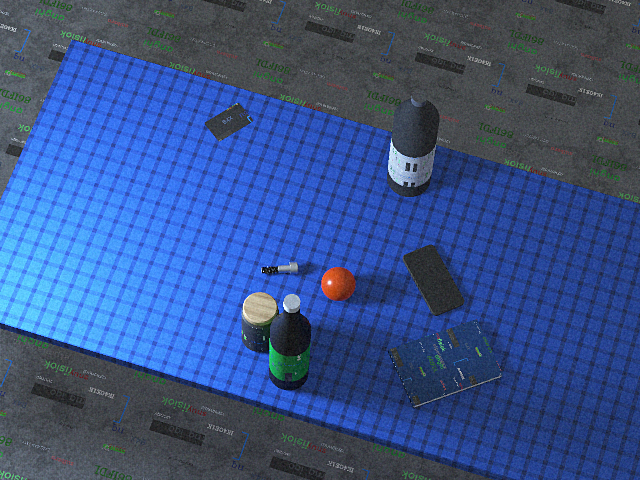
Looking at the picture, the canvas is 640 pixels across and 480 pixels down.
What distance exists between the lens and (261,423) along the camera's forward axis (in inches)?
205.43

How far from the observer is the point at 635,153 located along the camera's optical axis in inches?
219.95

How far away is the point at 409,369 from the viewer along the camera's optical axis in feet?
14.498

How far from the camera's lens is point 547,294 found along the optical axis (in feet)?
14.824

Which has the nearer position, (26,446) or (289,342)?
(289,342)

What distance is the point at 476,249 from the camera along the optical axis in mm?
4561

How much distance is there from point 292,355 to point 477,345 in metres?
0.397

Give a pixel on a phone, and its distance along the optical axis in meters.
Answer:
(433, 280), 4.516 meters

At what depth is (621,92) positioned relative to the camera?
223.15 inches

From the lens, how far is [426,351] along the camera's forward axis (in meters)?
4.438

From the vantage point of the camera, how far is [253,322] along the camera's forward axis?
4.331 m

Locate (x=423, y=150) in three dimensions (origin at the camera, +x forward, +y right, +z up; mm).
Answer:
(4457, 200, 173)

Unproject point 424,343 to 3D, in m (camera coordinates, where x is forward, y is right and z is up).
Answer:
(4.446, 0.201, -0.199)

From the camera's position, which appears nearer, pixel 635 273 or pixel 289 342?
pixel 289 342

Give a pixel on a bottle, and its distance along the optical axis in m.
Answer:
[413, 145], 4.435 m

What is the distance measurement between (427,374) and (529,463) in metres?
0.259

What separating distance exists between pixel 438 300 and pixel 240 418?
2.894 feet

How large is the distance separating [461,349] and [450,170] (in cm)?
40.4

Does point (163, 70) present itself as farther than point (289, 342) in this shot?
Yes
